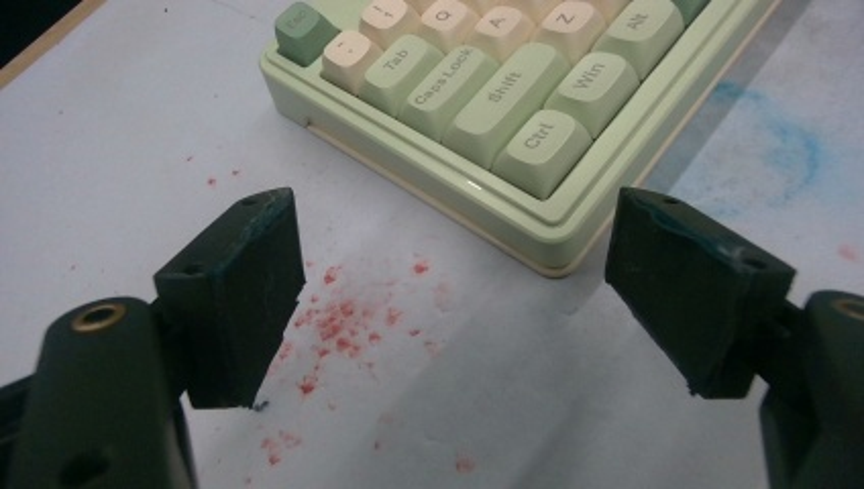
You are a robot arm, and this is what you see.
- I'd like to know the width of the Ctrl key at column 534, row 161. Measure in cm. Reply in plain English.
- Maybe 2.2 cm.
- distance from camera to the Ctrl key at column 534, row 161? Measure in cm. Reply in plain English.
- Around 11.2 cm.
